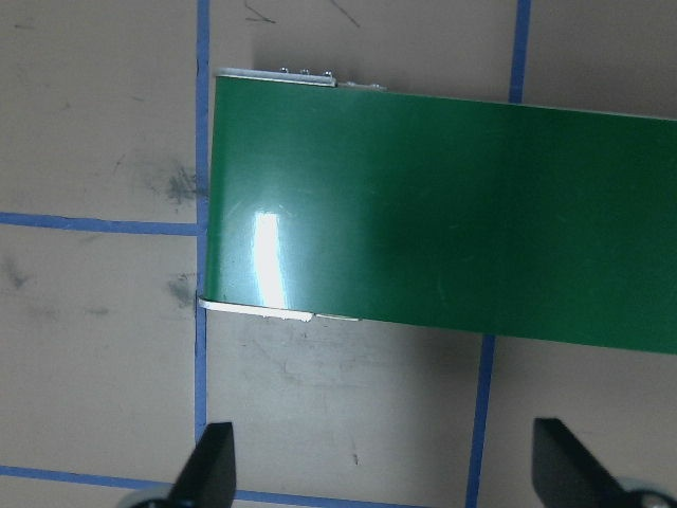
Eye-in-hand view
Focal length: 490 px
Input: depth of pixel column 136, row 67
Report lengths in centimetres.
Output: Close to 39.0 cm.
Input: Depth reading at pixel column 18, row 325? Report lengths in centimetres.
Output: Looks like 43.1 cm.
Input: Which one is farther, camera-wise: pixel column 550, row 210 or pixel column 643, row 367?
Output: That's pixel column 643, row 367.
